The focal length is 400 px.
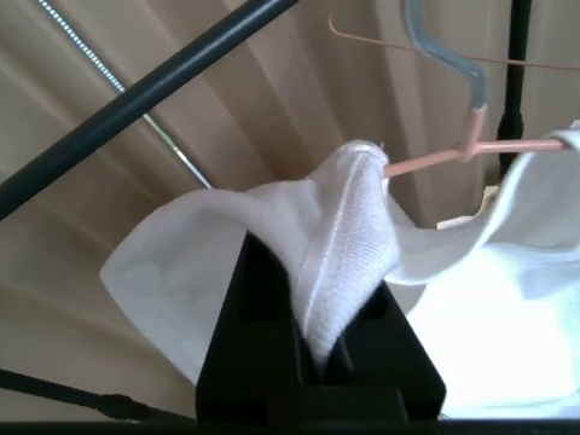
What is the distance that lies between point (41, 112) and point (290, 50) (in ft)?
1.298

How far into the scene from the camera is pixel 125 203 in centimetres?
69.8

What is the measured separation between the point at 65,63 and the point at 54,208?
0.249m

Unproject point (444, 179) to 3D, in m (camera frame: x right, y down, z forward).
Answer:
(0.418, -0.105, 1.099)

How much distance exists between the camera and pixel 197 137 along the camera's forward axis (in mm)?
674

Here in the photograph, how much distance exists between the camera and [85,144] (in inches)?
11.83

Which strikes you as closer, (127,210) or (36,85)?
(36,85)

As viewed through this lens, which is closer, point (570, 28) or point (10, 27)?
point (10, 27)

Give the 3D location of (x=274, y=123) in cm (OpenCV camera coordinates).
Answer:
(-3.0, -17.3, 72.2)

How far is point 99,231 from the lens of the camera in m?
0.711

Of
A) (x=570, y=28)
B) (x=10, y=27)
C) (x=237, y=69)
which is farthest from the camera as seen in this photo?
(x=570, y=28)

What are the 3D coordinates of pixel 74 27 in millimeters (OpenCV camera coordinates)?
(-286, -253, 500)

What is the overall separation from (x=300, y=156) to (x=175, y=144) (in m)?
0.255

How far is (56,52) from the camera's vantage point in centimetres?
51.1

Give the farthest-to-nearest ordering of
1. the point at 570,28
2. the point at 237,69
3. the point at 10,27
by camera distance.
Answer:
the point at 570,28, the point at 237,69, the point at 10,27

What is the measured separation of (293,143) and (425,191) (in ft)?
1.634

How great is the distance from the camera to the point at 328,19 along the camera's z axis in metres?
0.625

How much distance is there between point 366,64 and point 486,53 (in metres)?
0.272

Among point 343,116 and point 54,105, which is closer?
point 54,105

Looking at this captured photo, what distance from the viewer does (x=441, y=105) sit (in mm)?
862

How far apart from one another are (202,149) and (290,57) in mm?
217

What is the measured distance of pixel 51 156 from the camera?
0.977ft

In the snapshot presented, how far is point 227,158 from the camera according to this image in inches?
28.80
